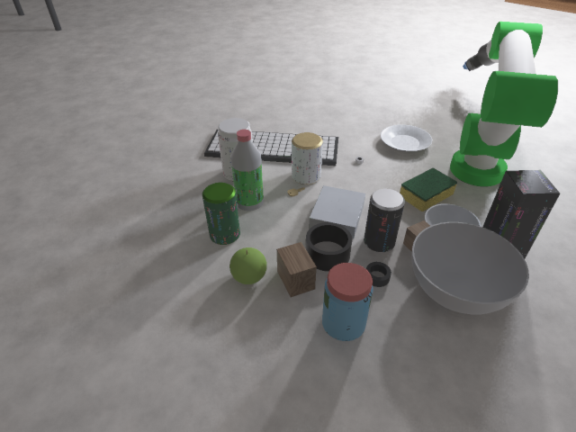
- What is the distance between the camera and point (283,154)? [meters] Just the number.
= 1.117
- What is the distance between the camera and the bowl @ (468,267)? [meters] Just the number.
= 0.816
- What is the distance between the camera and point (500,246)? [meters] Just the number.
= 0.779
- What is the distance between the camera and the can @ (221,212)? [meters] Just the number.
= 0.819
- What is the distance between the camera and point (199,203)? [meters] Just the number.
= 0.986
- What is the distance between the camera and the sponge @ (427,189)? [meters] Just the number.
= 0.958
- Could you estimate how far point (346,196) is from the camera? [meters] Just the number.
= 0.948
